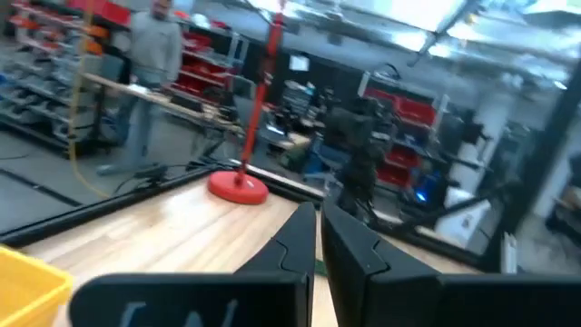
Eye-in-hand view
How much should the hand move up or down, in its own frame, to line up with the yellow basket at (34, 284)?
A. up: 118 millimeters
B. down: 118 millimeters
B
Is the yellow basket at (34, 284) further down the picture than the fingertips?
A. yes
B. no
A
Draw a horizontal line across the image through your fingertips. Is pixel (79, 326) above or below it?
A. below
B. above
A
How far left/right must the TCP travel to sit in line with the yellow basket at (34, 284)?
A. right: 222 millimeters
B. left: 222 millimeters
B
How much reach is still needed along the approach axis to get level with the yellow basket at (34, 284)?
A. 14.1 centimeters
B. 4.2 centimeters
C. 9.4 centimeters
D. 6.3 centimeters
C
